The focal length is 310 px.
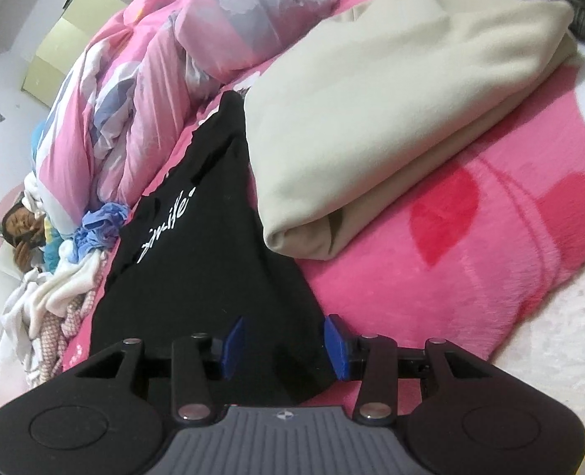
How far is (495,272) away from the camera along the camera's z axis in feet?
0.375

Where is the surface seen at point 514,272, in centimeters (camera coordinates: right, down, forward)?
(9.6, 1.4, 10.9)

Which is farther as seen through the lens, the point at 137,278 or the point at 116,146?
the point at 116,146

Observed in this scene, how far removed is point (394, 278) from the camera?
14.9 cm

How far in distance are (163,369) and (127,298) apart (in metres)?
0.393

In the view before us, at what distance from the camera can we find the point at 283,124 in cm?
19.9

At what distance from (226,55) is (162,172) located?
0.312 meters

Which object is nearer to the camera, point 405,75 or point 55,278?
point 405,75

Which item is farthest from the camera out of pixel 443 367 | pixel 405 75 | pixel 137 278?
pixel 137 278

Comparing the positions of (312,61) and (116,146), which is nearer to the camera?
(312,61)

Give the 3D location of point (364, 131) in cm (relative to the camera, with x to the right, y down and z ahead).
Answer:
(3.7, -5.5, 15.1)

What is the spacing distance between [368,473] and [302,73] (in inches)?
9.65

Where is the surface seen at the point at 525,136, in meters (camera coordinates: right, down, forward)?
(0.126, -0.056, 0.126)

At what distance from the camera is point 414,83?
0.485 feet

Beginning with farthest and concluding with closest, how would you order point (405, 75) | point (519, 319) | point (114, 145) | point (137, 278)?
1. point (114, 145)
2. point (137, 278)
3. point (405, 75)
4. point (519, 319)

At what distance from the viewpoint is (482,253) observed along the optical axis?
0.397ft

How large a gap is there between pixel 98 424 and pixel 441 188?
0.560 feet

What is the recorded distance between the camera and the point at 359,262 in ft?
0.554

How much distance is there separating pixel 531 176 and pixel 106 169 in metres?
0.880

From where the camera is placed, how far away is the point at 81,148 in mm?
648

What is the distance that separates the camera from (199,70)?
0.647 meters

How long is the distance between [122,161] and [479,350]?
0.844 meters

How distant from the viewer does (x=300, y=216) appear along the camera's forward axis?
165 mm
